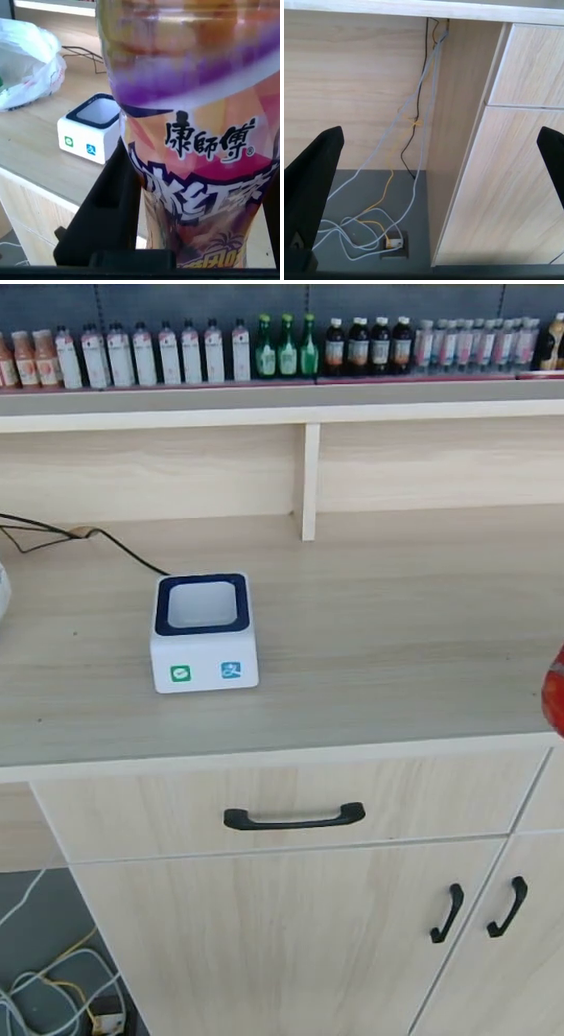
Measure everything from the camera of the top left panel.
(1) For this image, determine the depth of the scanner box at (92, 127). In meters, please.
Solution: Its depth is about 0.397 m.
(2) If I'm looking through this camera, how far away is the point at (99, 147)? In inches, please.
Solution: It's 15.6 in away.
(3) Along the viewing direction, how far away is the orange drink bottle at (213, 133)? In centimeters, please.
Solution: Its depth is about 6.8 cm.
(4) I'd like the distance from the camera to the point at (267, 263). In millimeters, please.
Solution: Approximately 263 mm.
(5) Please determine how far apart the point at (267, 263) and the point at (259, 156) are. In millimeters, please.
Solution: Looks like 252 mm.
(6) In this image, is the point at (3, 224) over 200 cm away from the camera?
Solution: no
